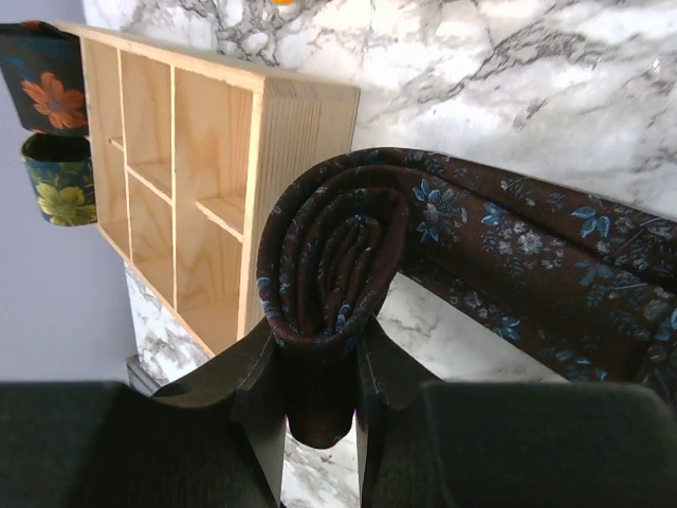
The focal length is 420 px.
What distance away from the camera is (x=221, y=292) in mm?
284

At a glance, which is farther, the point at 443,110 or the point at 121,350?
the point at 121,350

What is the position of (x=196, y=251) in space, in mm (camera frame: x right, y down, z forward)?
(-90, -5, 257)

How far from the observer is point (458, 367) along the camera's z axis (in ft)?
0.603

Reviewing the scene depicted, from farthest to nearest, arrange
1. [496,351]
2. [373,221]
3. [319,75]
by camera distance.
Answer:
[319,75]
[496,351]
[373,221]

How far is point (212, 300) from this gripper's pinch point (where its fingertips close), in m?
0.156

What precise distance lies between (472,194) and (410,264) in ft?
0.127

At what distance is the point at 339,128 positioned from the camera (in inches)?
7.59

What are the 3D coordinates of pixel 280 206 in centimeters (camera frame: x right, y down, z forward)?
(-2.0, -1.7, 13.5)

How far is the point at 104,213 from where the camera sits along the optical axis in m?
0.352

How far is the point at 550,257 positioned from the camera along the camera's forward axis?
5.28 inches

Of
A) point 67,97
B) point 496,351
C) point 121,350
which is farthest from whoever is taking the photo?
point 121,350

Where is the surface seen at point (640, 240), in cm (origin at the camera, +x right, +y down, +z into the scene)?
(8.7, -0.5, 12.0)

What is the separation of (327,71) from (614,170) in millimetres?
136

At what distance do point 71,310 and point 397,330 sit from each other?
1.594 ft

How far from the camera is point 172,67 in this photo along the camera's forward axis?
8.04 inches

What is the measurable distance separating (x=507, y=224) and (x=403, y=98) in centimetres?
7.3

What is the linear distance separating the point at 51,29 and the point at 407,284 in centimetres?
33.6

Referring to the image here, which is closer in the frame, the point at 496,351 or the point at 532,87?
the point at 532,87

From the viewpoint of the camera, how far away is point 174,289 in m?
0.261

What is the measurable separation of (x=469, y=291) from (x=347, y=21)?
0.438 feet

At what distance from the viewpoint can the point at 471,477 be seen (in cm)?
2.9

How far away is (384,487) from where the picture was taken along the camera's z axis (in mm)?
64

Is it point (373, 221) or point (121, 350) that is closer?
point (373, 221)

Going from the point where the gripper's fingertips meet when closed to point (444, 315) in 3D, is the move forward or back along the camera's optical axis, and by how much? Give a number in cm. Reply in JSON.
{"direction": "forward", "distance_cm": 3.4}

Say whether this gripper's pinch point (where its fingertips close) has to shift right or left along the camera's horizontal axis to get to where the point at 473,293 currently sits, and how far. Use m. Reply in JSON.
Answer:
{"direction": "right", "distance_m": 0.057}

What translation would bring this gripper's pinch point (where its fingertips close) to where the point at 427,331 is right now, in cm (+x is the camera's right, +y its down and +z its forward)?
(4.7, 1.5, 4.3)
